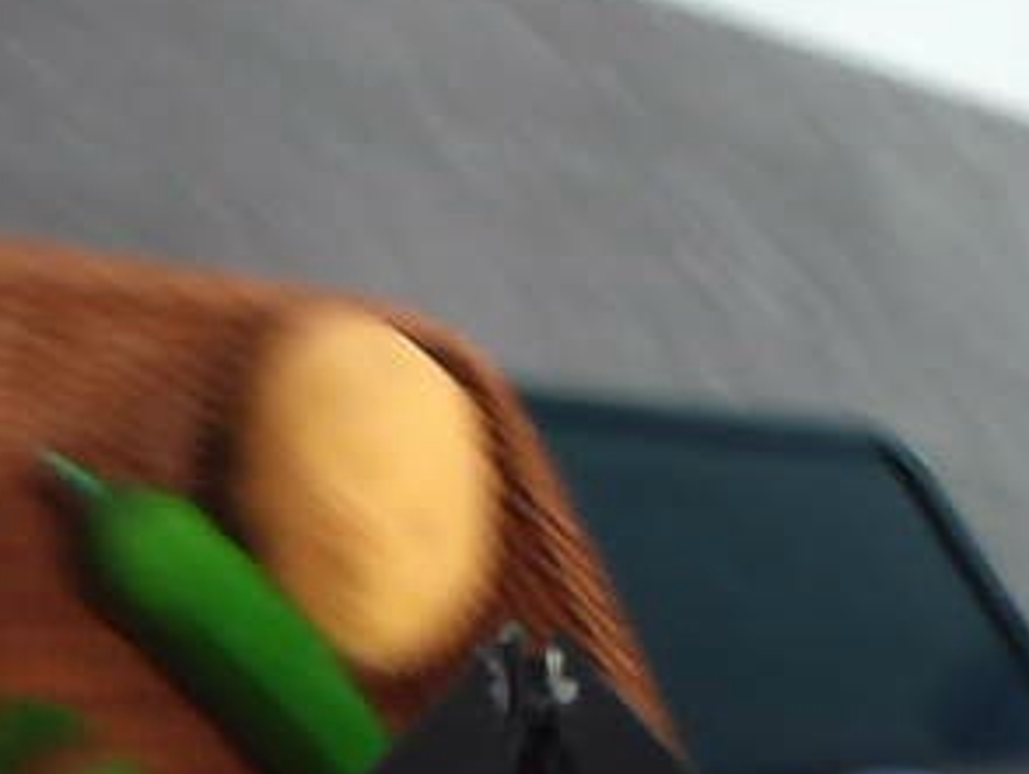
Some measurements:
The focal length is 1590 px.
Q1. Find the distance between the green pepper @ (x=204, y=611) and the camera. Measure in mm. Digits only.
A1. 362

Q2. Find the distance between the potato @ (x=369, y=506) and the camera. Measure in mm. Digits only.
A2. 373

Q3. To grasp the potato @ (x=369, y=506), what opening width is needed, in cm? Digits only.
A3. 8.3

